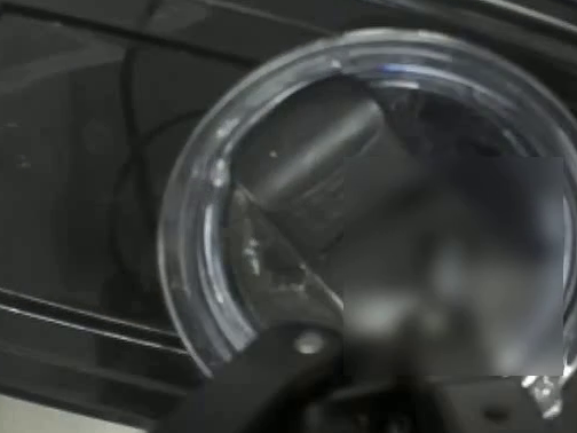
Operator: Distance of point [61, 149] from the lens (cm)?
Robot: About 18.1 centimeters from the camera.
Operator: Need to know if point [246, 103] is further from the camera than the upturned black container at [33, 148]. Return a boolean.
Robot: False
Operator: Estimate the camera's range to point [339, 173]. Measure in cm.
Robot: Maybe 15.5 centimeters.
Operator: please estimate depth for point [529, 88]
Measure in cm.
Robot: Point [529, 88] sits about 15.0 centimeters away.
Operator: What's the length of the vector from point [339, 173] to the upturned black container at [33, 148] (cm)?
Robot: Just about 6.8 centimeters.
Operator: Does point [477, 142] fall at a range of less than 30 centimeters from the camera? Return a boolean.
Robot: True
